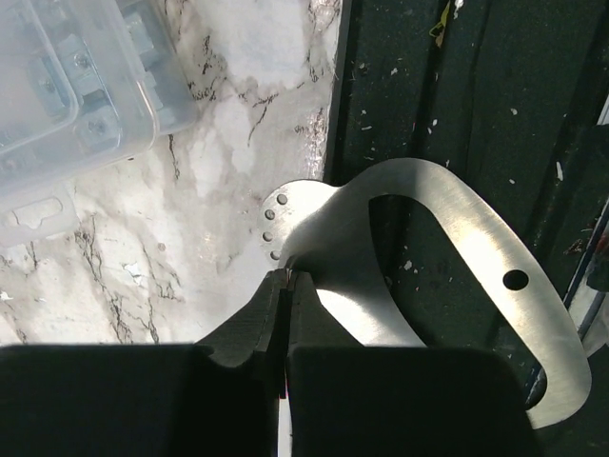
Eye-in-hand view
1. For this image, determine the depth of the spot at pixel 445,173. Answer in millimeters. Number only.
125
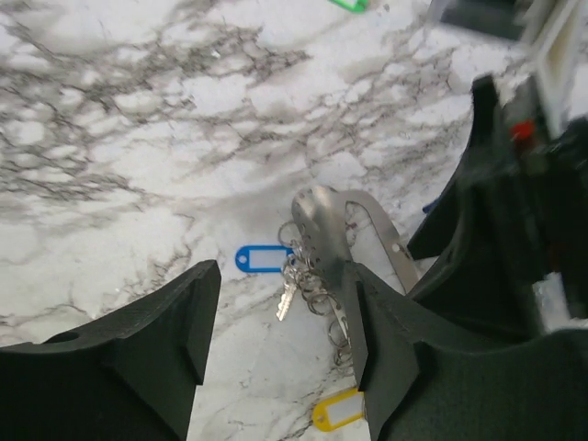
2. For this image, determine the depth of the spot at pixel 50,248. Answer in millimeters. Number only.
278
